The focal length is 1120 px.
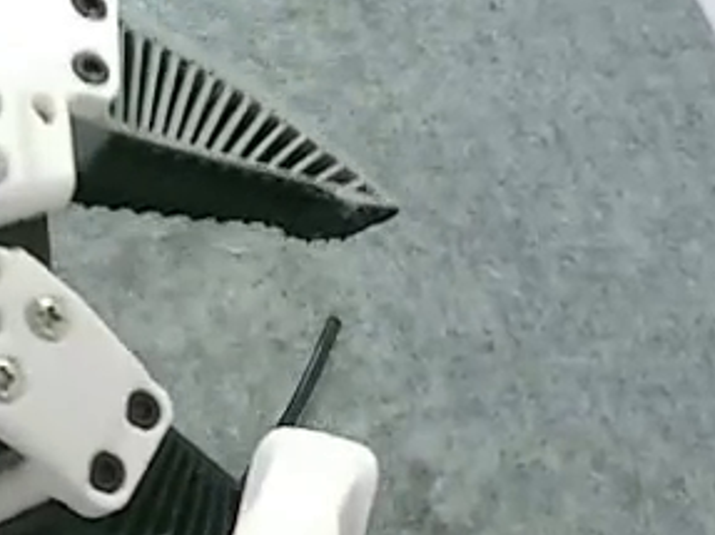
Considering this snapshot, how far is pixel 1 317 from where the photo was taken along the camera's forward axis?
13.6 cm

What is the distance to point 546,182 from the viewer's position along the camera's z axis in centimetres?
46.6

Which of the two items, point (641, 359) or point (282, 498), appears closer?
point (282, 498)

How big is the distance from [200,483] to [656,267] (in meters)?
0.350

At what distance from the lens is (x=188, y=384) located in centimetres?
35.9

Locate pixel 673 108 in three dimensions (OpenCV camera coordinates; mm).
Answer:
(142, -71, 518)

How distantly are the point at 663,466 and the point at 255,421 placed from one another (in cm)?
16.2

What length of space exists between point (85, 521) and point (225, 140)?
2.55 inches

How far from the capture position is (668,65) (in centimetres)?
53.3

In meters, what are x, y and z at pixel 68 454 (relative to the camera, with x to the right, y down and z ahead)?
(-0.036, 0.023, 0.137)

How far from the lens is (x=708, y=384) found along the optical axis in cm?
44.8

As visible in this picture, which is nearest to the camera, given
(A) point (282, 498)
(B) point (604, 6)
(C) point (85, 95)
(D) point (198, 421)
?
(A) point (282, 498)

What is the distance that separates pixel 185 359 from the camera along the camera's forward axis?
36.3 centimetres

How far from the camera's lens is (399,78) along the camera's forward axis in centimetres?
46.2

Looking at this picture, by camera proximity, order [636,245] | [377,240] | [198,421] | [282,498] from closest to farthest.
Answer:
[282,498], [198,421], [377,240], [636,245]

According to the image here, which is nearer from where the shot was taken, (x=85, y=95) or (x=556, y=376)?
(x=85, y=95)

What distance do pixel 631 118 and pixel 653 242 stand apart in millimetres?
62

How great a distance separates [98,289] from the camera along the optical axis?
0.364 meters

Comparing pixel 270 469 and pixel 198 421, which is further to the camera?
pixel 198 421

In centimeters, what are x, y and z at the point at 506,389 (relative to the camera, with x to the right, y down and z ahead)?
(5.5, 4.5, 40.8)

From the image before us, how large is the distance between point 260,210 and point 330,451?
2.48 inches

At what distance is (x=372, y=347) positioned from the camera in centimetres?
39.4

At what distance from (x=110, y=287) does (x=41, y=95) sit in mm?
221
